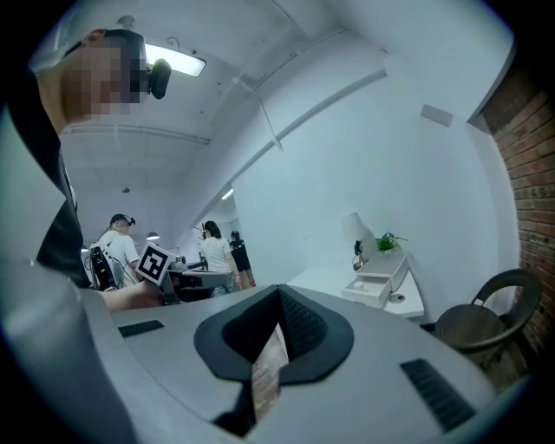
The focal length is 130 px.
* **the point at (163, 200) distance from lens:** 3.85 metres
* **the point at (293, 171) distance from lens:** 1.24 metres
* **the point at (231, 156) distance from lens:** 1.82 metres
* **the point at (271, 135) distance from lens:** 1.29 metres
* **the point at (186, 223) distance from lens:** 3.84 metres
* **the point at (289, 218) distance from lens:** 1.33 metres
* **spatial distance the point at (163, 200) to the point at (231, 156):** 4.09 metres
